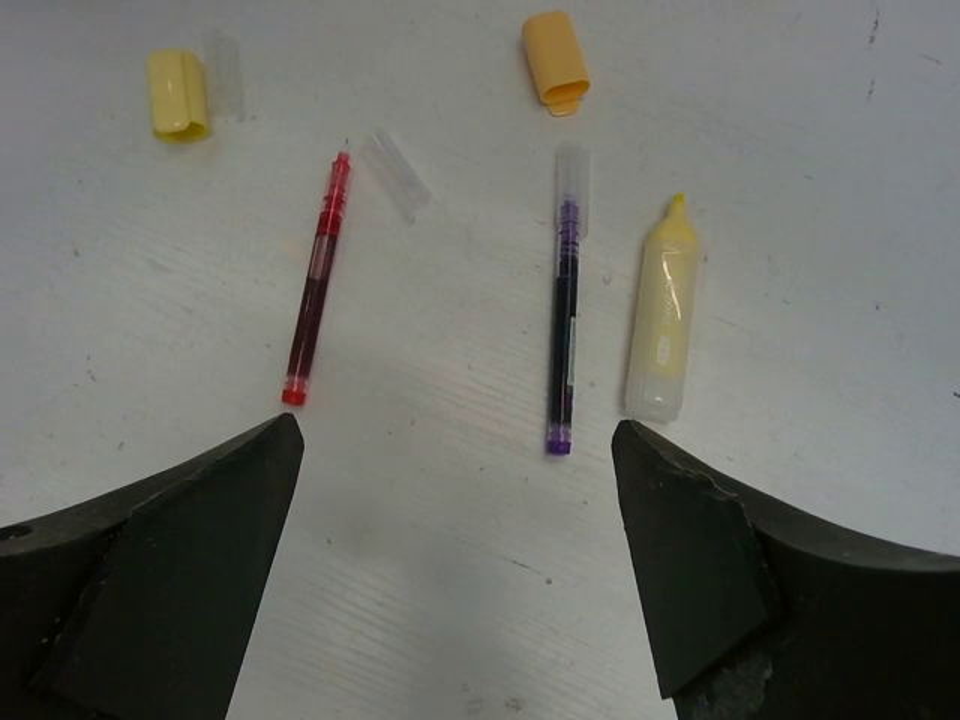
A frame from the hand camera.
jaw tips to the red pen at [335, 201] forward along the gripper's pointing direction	14 centimeters
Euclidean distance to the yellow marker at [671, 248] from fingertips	15 centimeters
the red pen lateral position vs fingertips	6 centimeters left
